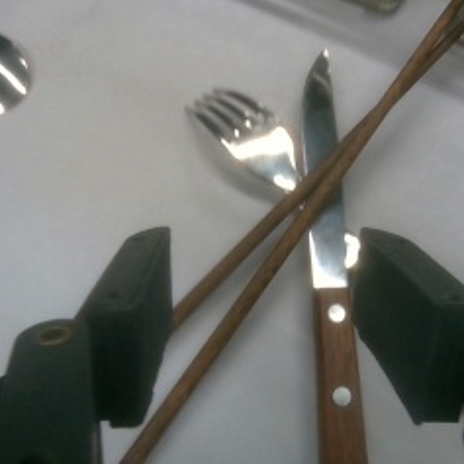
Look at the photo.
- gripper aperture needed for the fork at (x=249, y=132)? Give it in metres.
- My estimate is 0.025 metres.
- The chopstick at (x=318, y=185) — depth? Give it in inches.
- 6.6 inches, roughly.
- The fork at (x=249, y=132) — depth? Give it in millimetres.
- 175 millimetres, roughly.
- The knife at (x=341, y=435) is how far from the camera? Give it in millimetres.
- It's about 133 millimetres away.
